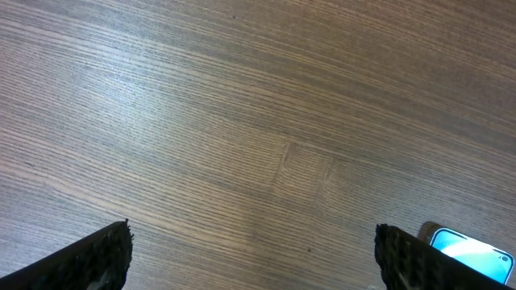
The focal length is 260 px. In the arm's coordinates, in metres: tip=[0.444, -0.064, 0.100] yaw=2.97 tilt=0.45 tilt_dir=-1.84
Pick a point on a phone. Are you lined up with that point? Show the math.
Phone: at (492, 261)
Spot straight below the gripper: (250, 187)
Error right in the image ≈ 0.196 m
Error up in the image ≈ -0.058 m
Image right, in the arm's axes = (cos(yaw), sin(yaw)) = (cos(2.97), sin(2.97)) = (-0.985, 0.171)
Image up, in the arm's axes = (-sin(yaw), cos(yaw)) = (-0.171, -0.985)
Move = error right × image right + error up × image up = 0.196 × (-0.985, 0.171) + (-0.058) × (-0.171, -0.985) = (-0.183, 0.091) m
New position = tip + move = (0.444, -0.064) + (-0.183, 0.091) = (0.261, 0.027) m
Length of the move = √((-0.183)² + 0.091²) = 0.204 m
Lined up (within 0.02 m)? 0.204 ≥ 0.02, so no
